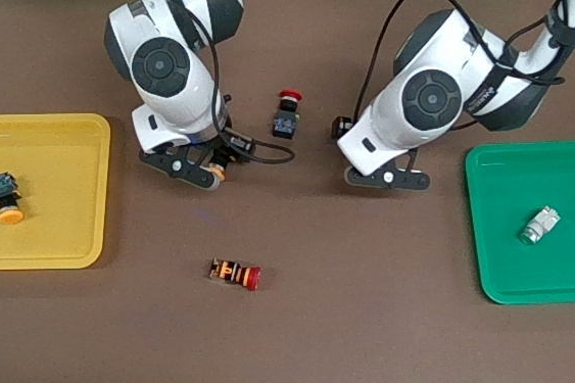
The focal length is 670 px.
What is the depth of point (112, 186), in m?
1.103
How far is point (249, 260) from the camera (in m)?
1.065
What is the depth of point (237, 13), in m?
0.848
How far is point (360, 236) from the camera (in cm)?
108.3
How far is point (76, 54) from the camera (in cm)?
118.8
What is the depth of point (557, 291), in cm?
103.2
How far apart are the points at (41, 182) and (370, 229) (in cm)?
54.9
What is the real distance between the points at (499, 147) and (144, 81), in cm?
62.7
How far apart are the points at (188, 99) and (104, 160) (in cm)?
36.2
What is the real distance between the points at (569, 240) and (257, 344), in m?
0.528
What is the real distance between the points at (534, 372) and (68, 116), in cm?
85.2
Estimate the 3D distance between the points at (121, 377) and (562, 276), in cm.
70.6
